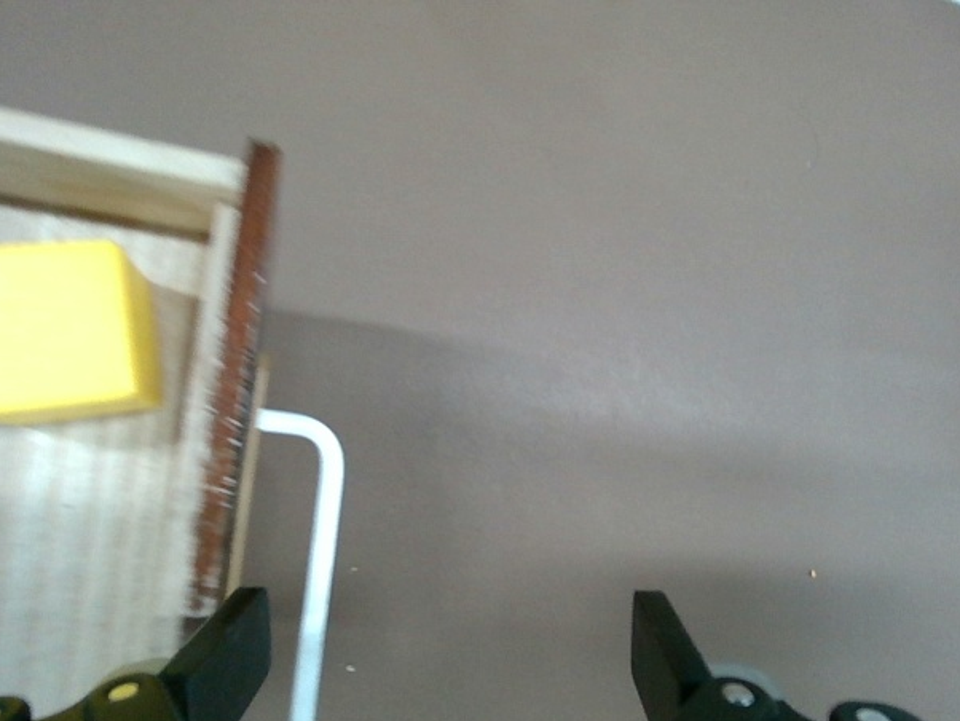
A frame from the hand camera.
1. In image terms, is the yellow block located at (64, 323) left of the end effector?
yes
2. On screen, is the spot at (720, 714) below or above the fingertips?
below
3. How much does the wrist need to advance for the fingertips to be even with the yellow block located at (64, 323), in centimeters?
2.5 centimeters
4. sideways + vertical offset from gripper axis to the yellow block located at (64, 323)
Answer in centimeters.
left: 11.6 centimeters / up: 8.0 centimeters
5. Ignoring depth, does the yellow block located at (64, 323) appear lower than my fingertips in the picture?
no
